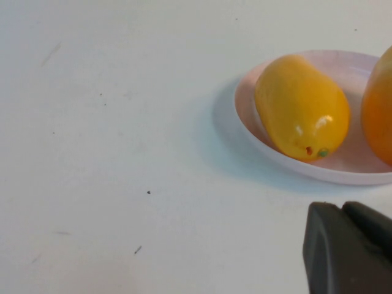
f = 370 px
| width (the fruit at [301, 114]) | 2.5 inches. |
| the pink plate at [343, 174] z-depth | 10.7 inches. |
